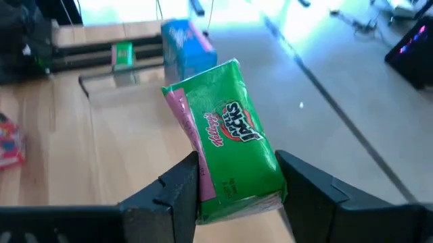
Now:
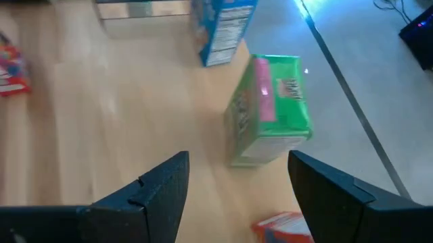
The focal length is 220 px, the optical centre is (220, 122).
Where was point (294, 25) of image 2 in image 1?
[283, 66]
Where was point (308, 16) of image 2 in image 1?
[296, 55]
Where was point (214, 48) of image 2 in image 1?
hidden
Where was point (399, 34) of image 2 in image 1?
[385, 60]
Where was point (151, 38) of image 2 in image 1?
[132, 104]
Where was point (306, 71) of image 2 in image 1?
[300, 105]
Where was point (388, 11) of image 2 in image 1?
[370, 41]
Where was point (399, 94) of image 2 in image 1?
[399, 116]
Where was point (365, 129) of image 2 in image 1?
[372, 156]
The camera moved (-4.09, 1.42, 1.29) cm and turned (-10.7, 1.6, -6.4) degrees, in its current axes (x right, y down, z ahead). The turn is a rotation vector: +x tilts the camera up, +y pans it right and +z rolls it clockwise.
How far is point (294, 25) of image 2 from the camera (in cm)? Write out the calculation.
Same point in image 1: (283, 66)
Lens distortion: small
With the camera's turn undone = (283, 66) rotated by (10.7, -1.6, 6.4) degrees = (289, 28)
Shift in x = 289 - 294 = -5 px, too small to triangulate
Depth by eye ≈ 191.0 cm
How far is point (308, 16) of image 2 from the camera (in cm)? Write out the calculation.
Same point in image 1: (296, 55)
Lens distortion: small
With the camera's turn undone = (296, 55) rotated by (10.7, -1.6, 6.4) degrees = (304, 17)
Shift in x = 304 - 308 = -4 px, too small to triangulate
Depth by eye ≈ 199.7 cm
